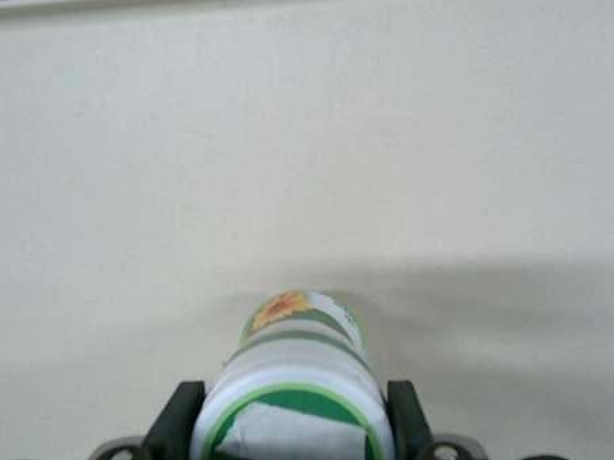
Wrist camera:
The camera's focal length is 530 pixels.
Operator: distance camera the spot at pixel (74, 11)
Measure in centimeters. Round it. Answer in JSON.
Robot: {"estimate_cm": 24}
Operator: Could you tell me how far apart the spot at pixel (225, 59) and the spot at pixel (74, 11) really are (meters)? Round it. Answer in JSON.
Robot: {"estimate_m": 0.07}
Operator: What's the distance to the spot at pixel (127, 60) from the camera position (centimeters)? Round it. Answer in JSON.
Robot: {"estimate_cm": 24}
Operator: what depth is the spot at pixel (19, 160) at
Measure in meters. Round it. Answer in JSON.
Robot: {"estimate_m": 0.25}
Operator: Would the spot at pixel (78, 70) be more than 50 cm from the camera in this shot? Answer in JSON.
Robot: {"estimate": false}
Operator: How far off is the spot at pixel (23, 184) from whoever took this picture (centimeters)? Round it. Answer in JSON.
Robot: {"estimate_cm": 25}
